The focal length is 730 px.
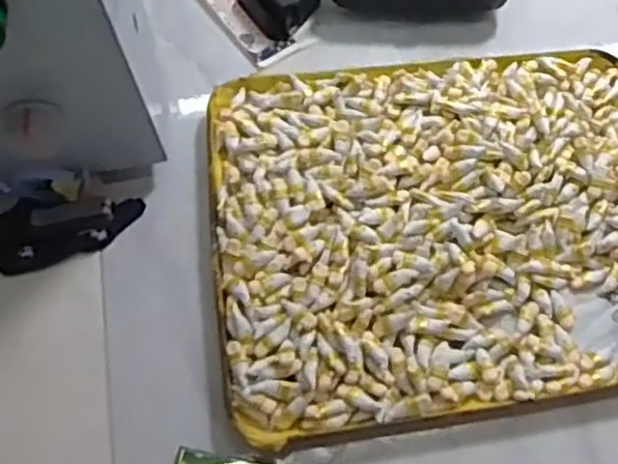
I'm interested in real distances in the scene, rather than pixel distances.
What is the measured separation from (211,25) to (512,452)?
0.296 meters

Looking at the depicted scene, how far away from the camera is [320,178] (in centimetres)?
38.3

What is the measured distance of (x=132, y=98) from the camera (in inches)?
13.69

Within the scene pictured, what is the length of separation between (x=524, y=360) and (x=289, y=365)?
112 millimetres

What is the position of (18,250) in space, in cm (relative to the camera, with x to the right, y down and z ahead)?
(-13.9, 0.8, 39.0)

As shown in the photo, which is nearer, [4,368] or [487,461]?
[487,461]

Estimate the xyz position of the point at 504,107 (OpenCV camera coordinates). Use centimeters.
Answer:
(10.9, -6.9, 39.1)

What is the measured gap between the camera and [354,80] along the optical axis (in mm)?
410

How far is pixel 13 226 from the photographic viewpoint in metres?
0.391

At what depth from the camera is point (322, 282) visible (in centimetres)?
35.9

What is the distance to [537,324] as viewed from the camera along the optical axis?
35.5 cm

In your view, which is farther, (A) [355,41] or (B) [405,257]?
(A) [355,41]

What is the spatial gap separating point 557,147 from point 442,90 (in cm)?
7.2

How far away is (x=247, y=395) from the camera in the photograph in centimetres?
34.4

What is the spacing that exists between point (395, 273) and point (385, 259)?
10mm

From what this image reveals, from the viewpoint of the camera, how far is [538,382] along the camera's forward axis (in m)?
0.342

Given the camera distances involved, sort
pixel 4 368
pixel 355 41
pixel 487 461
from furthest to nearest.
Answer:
pixel 355 41 → pixel 4 368 → pixel 487 461

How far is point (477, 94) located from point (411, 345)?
0.149 metres

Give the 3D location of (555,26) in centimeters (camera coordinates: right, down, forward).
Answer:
(15.7, -13.1, 44.4)

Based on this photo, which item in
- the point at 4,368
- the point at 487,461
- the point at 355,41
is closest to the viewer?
the point at 487,461

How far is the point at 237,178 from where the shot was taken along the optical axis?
389 mm

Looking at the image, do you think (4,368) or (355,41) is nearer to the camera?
(4,368)

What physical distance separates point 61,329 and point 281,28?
0.668 ft
